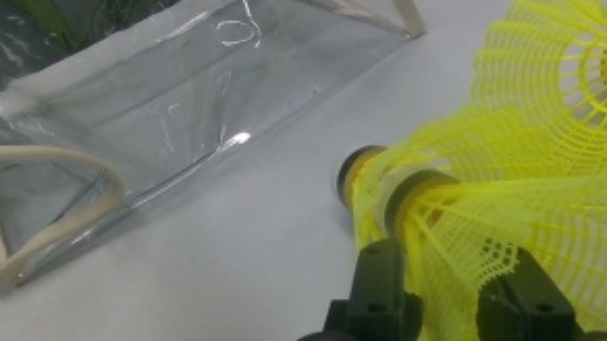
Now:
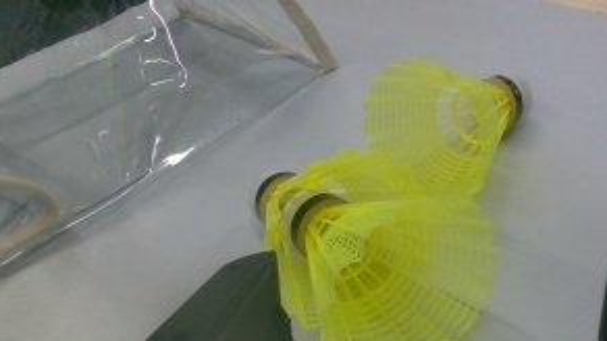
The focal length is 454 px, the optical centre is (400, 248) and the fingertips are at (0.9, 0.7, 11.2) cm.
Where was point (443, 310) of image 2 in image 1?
[588, 328]
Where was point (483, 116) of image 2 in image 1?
out of view
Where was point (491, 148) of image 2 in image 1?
out of view
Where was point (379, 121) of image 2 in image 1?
[490, 83]
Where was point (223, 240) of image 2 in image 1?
[301, 224]
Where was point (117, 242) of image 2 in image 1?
[184, 225]
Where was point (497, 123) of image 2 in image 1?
out of view
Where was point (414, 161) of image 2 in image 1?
[533, 133]
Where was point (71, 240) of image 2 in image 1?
[136, 222]
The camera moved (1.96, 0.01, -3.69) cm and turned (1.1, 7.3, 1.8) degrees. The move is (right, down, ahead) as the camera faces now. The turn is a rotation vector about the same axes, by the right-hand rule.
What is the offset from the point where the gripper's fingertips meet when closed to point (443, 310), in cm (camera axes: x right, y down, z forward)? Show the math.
Same point in image 1: (588, 328)
Lens distortion: small
Without the rotation = (588, 328) rotated by (-1.1, -7.3, -1.8) degrees = (526, 329)
Parallax in x = 526 - 443 = 83 px
Pixels from centre = 526 - 400 = 126 px
Depth = (focal length * move right - pixels from centre * move ahead) / parallax = (454 * 1.96 - 126 * (-3.69)) / 83 = (889.84 - (-464.94)) / 83 = 1354.78 / 83 = 16.3 cm
Right of the camera = (x - centre x) * depth / focal length = (443 - 400) * 16.3 / 454 = 1.5 cm
Down from the camera = (y - centre y) * depth / focal length = (310 - 248) * 16.3 / 454 = 2.2 cm
From the fingertips = (right, down, depth) - fingertips = (1.5, 2.2, 16.3) - (0.9, 0.7, 11.2) = (0.6, 1.5, 5.1) cm
Between the fingers? no
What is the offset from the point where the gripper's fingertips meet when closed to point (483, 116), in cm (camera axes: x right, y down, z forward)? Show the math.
Same point in image 1: out of view, so can't triangulate
Depth ~ 19.2 cm
Right of the camera = (x - centre x) * depth / focal length = (483 - 400) * 19.2 / 454 = 3.5 cm
Down from the camera = (y - centre y) * depth / focal length = (116 - 248) * 19.2 / 454 = -5.6 cm
From the fingertips = (right, down, depth) - fingertips = (3.5, -5.6, 19.2) - (0.9, 0.7, 11.2) = (2.6, -6.3, 8.0) cm
Between the fingers? no
